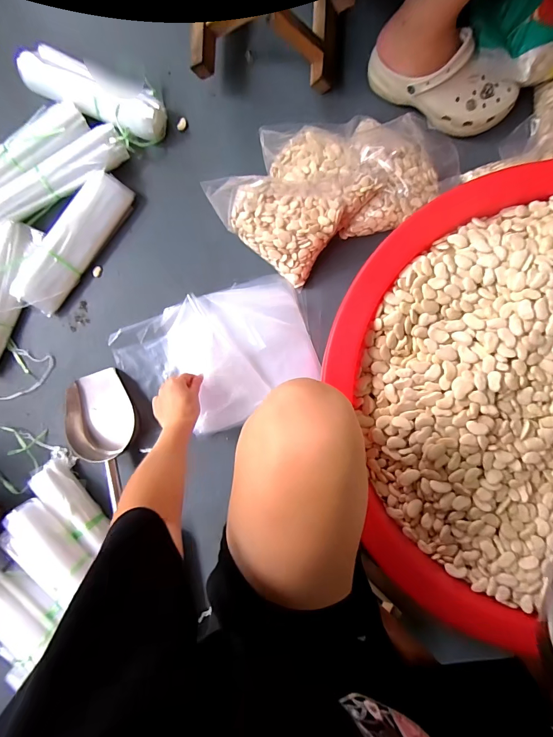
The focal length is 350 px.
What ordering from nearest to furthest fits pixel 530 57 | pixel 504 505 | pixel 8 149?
pixel 504 505 → pixel 530 57 → pixel 8 149

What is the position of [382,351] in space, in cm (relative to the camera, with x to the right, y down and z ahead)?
(13.3, -2.1, 44.1)

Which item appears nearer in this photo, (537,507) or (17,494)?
(537,507)

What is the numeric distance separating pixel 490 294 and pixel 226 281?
0.469 m

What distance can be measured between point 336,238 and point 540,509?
20.60 inches

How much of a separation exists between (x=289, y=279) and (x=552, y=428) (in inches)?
17.73

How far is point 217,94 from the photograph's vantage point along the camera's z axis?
0.680 metres

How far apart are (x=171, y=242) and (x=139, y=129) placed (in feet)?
0.669

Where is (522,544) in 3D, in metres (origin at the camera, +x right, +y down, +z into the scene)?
(0.293, 0.211, 0.421)

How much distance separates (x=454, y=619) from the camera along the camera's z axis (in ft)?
1.344

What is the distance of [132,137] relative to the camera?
0.656m

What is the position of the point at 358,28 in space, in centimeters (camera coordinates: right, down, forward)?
(15.3, -63.2, 65.6)

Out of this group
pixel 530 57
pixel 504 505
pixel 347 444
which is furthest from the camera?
pixel 530 57

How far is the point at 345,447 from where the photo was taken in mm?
257

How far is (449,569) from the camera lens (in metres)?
0.441

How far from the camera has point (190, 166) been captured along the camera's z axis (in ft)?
2.253

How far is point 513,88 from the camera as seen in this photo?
0.593m

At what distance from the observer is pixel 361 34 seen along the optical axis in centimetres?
65.6

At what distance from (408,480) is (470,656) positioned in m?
0.394

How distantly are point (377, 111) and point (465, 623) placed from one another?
2.663 ft

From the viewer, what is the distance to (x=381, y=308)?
0.439m

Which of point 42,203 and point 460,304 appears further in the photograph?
point 42,203

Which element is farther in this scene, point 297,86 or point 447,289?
point 297,86
